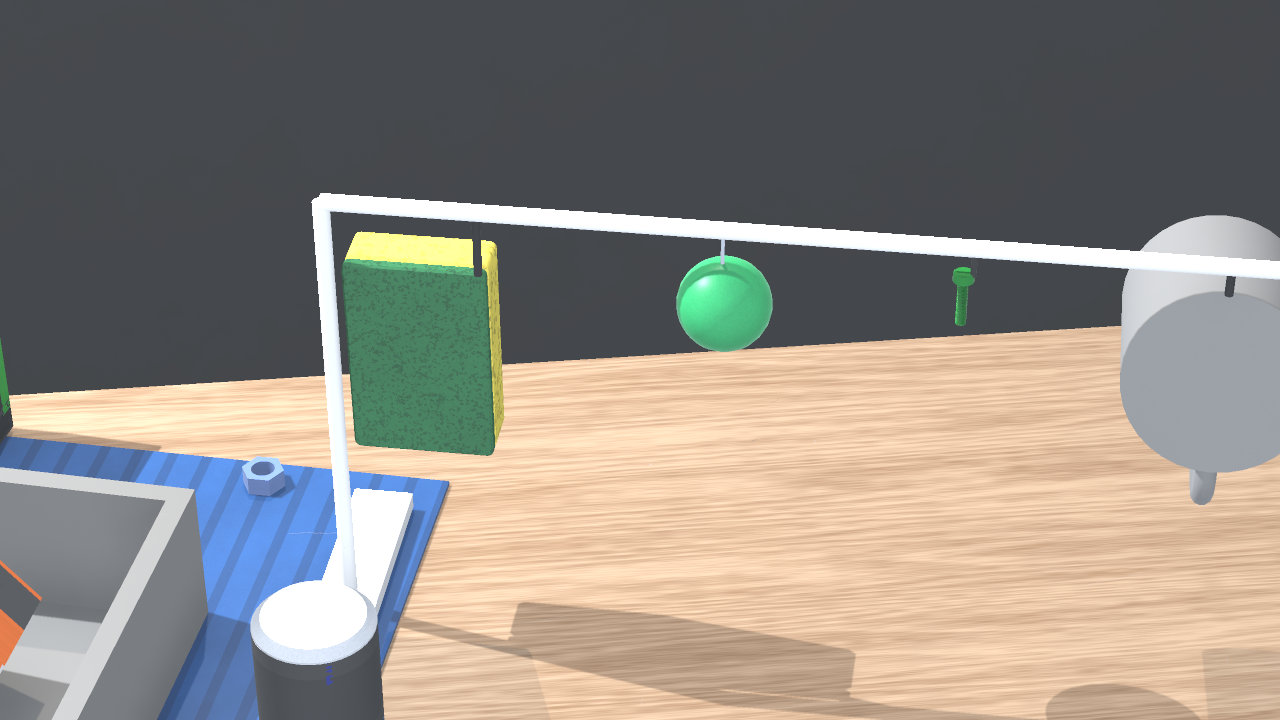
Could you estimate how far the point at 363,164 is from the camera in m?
1.86

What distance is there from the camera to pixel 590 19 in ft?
5.96

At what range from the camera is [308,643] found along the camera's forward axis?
1.24 metres

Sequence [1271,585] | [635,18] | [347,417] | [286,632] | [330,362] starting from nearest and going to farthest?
[286,632], [330,362], [1271,585], [347,417], [635,18]

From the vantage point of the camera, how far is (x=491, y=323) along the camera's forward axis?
137.3 centimetres

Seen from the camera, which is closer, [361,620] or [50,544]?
[361,620]

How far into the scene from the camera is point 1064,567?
1.50 m

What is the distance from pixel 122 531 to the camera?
1.43m

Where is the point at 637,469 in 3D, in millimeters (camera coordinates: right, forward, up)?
(-1, 1565, -57)

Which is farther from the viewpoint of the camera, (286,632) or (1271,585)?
(1271,585)

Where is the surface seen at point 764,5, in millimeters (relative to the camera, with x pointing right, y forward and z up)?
(75, 1823, 215)

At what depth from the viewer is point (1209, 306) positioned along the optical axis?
130.3 cm

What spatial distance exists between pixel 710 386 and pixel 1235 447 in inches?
14.76

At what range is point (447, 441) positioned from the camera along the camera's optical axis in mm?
1404

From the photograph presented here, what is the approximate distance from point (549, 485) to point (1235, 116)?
591mm

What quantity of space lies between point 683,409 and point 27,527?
361 millimetres

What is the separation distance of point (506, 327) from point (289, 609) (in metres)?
0.69
